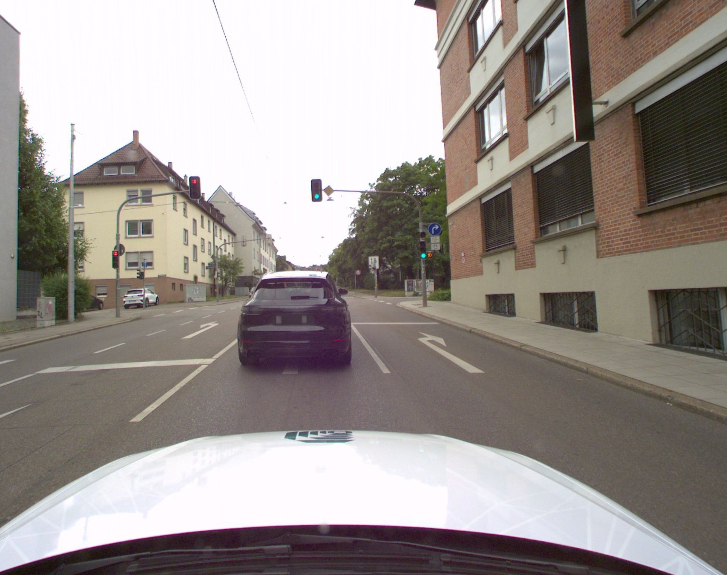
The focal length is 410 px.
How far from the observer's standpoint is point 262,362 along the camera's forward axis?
651 centimetres

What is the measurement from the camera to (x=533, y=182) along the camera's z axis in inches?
507

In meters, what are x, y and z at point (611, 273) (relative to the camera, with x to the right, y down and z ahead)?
(5.29, -0.31, 9.75)

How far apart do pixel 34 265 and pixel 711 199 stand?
23751mm

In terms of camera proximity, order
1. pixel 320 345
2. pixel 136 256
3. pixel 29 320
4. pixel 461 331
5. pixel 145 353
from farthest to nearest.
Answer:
pixel 136 256, pixel 29 320, pixel 461 331, pixel 145 353, pixel 320 345

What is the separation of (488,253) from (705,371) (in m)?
9.84

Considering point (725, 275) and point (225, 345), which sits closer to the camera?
point (725, 275)

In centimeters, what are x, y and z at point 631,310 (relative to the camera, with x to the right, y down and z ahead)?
(536, 44, 924)

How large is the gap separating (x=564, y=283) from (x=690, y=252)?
3678 millimetres

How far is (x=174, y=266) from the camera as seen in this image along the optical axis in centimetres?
3731

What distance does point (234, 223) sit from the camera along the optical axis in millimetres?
66571

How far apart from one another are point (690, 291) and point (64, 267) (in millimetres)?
24103

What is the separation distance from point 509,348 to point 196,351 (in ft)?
21.8

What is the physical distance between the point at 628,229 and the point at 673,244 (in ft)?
3.60

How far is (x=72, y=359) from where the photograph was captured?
26.9 ft

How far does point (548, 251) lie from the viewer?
12.1 metres

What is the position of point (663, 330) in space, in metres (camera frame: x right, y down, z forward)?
(5.66, 0.79, 8.78)

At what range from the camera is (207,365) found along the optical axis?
698 centimetres

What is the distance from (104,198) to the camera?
35.0 metres

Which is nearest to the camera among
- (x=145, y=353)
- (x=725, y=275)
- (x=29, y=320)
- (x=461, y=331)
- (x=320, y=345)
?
(x=320, y=345)

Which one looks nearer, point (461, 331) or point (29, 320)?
point (461, 331)

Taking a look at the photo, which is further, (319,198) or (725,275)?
(319,198)

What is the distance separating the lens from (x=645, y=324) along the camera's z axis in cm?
892
